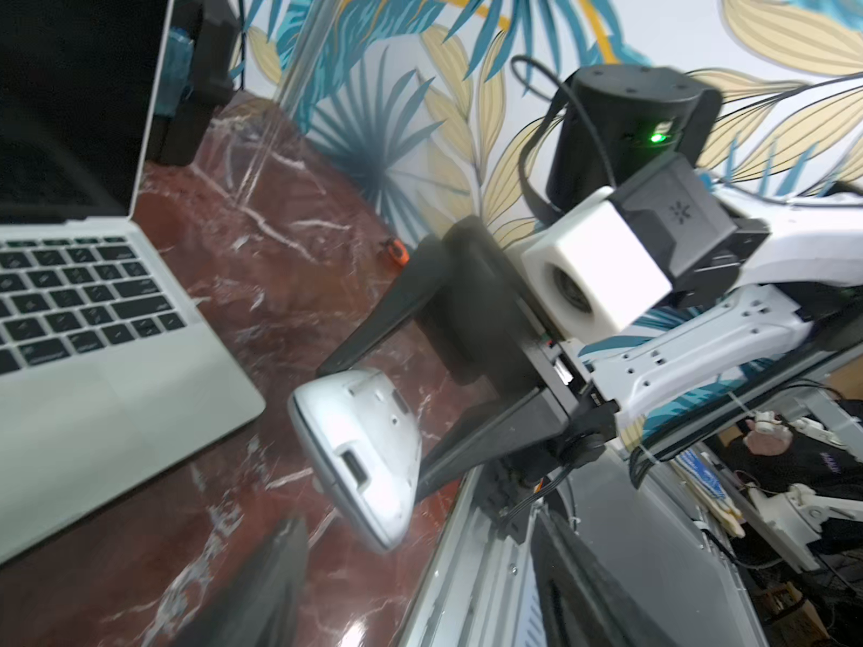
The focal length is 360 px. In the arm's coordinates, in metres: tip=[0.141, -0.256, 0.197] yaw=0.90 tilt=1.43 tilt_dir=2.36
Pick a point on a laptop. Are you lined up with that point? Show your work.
Laptop: at (70, 378)
Where the gripper would land if it went straight down: (401, 536)
Offset right in the picture ≈ -0.130 m
Offset up in the picture ≈ 0.117 m
Picture right, in the arm's axes = (cos(yaw), sin(yaw)) = (cos(0.90), sin(0.90)) = (0.622, 0.783)
Picture up, in the arm's axes = (-sin(yaw), cos(yaw)) = (-0.783, 0.622)
Move = offset right × picture right + offset up × picture up = -0.130 × (0.622, 0.783) + 0.117 × (-0.783, 0.622) = (-0.172, -0.029) m
New position = tip + move = (0.141, -0.256) + (-0.172, -0.029) = (-0.031, -0.285) m
Distance to move = √((-0.172)² + (-0.029)²) = 0.174 m
Lined up (within 0.02 m)? 0.174 ≥ 0.02, so no
